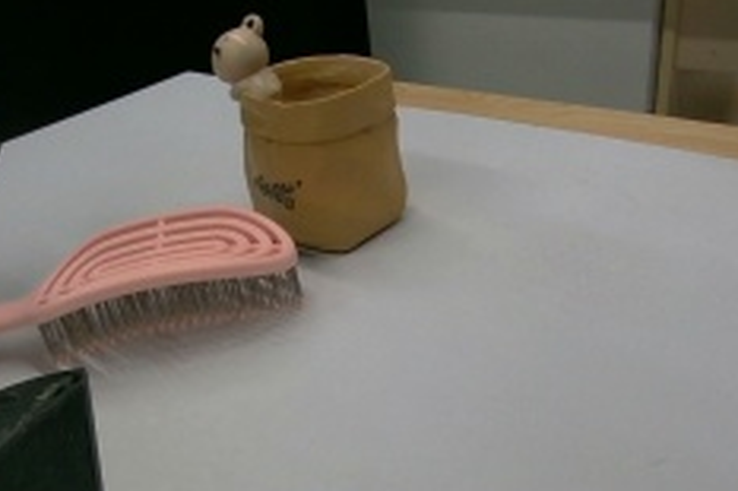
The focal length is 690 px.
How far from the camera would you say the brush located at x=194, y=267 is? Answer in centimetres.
The depth is 28.1 centimetres.
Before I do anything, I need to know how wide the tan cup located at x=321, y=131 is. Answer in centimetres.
Roughly 7.7 centimetres.
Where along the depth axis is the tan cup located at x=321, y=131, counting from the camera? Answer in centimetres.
Somewhere near 30.7 centimetres.
